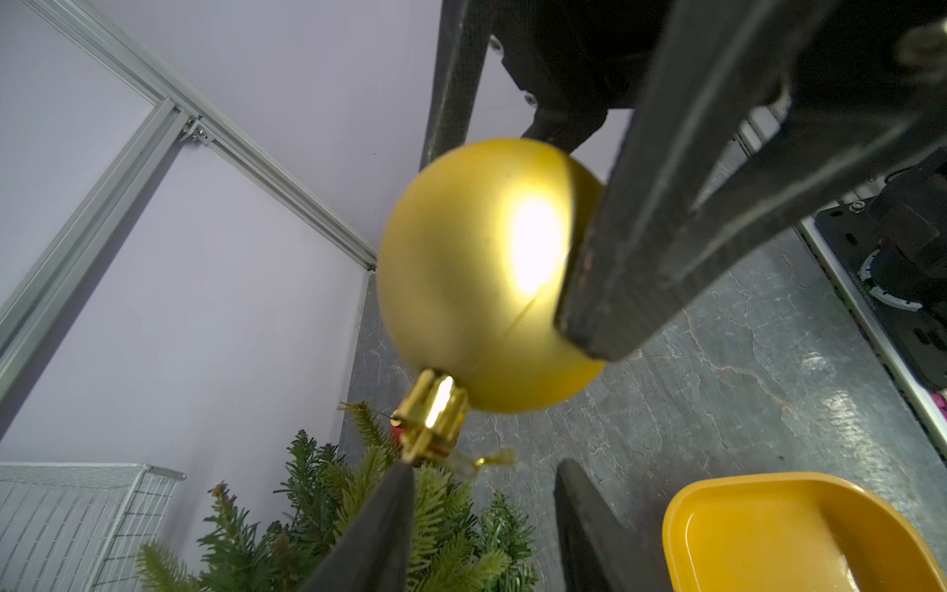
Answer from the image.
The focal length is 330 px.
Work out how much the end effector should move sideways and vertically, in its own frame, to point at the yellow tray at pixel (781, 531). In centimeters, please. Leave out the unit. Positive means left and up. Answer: -27.2, -22.6
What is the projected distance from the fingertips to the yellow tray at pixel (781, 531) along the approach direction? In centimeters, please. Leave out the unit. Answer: 11.2
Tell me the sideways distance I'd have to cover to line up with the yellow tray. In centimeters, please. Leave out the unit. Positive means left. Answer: -27.2
